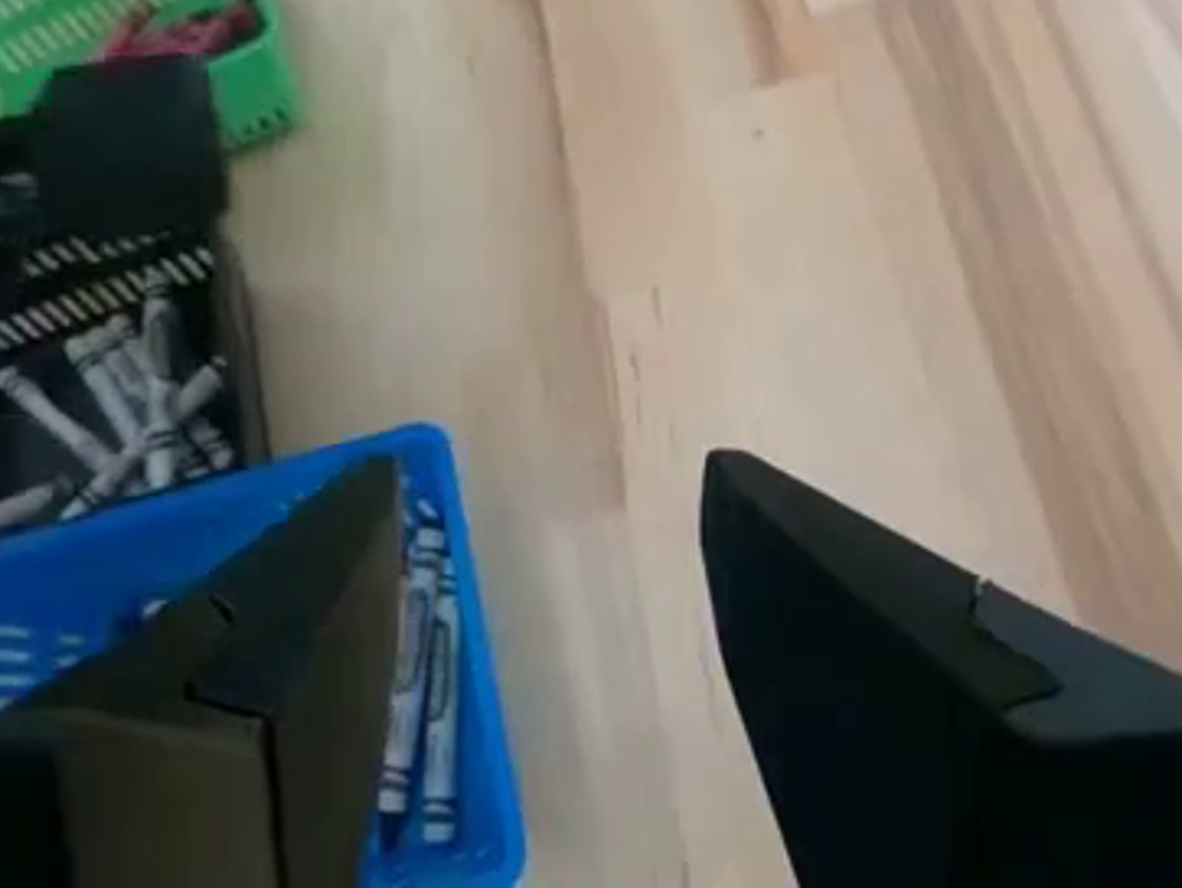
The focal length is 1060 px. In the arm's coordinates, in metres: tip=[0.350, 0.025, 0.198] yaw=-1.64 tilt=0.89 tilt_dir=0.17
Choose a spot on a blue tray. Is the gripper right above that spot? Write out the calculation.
Blue tray: pixel (47, 589)
Where the gripper would land: (726, 726)
Error right in the image ≈ -0.190 m
Error up in the image ≈ 0.039 m
Image right, in the arm's axes = (cos(yaw), sin(yaw)) = (cos(-1.64), sin(-1.64)) = (-0.069, -0.998)
Image up, in the arm's axes = (-sin(yaw), cos(yaw)) = (0.998, -0.069)
Move = error right × image right + error up × image up = -0.190 × (-0.069, -0.998) + 0.039 × (0.998, -0.069) = (0.052, 0.187) m
Goal = tip + move = (0.350, 0.025) + (0.052, 0.187) = (0.402, 0.212) m
Distance to move = √(0.052² + 0.187²) = 0.194 m
Lined up (within 0.02 m)? 0.194 ≥ 0.02, so no
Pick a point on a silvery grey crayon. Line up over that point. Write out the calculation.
Silvery grey crayon: pixel (439, 755)
Where the gripper would land: (726, 726)
Error right in the image ≈ -0.078 m
Error up in the image ≈ -0.006 m
Image right, in the arm's axes = (cos(yaw), sin(yaw)) = (cos(-1.64), sin(-1.64)) = (-0.069, -0.998)
Image up, in the arm's axes = (-sin(yaw), cos(yaw)) = (0.998, -0.069)
Move = error right × image right + error up × image up = -0.078 × (-0.069, -0.998) + (-0.006) × (0.998, -0.069) = (-0.001, 0.078) m
Goal = tip + move = (0.350, 0.025) + (-0.001, 0.078) = (0.349, 0.103) m
Distance to move = √((-0.001)² + 0.078²) = 0.078 m
Lined up before the move (within 0.02 m)? 0.078 ≥ 0.02, so no
